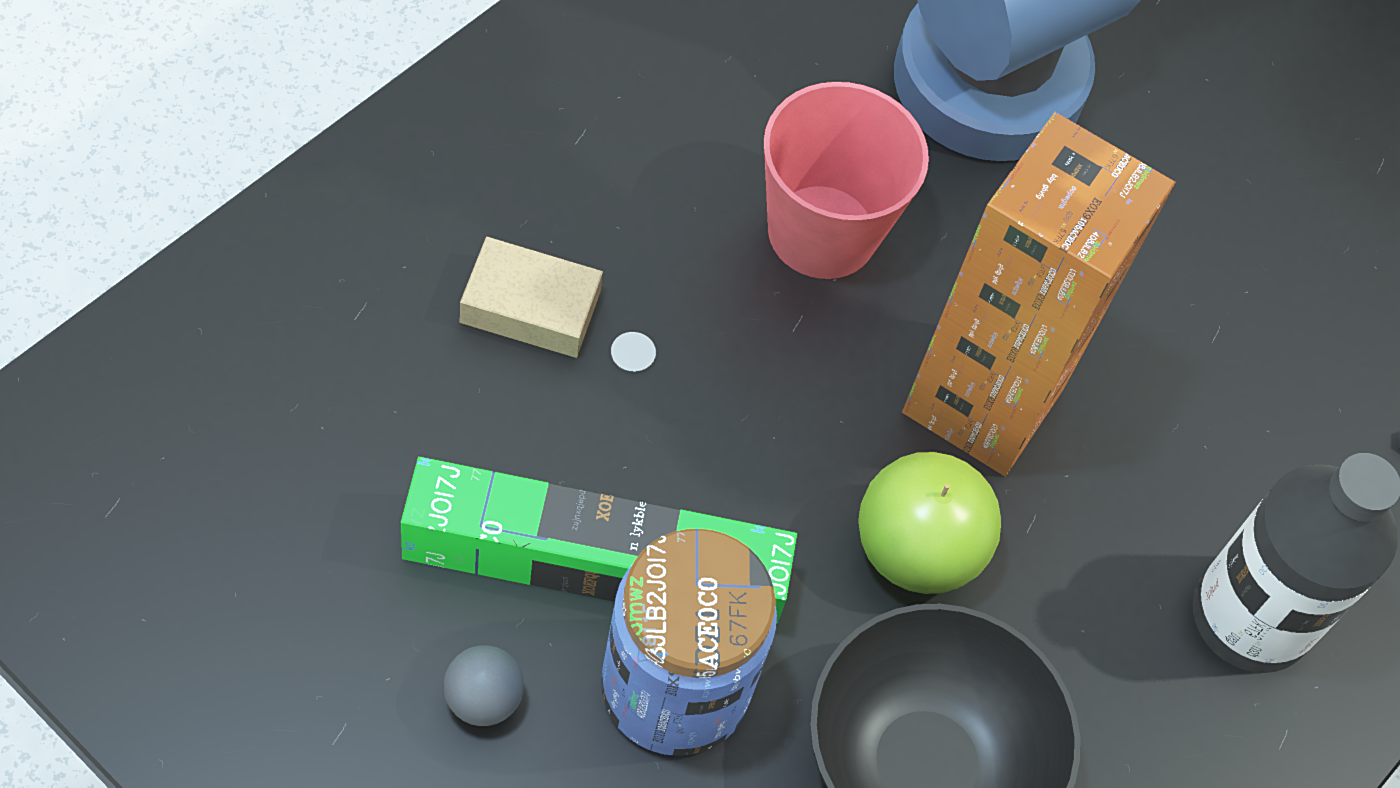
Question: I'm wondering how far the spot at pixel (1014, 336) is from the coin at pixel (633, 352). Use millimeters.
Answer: 226mm.

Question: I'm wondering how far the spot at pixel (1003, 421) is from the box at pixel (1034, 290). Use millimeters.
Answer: 121mm.

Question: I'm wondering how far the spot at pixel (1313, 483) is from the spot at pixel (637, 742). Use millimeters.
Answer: 356mm.

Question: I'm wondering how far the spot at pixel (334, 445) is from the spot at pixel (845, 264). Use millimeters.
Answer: 302mm.

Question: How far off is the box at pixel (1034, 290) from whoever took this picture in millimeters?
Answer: 1033mm.

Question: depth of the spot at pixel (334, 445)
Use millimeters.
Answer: 1142mm.

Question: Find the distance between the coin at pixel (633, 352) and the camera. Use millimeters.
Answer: 1187mm.

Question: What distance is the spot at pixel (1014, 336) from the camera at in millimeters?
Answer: 1072mm.

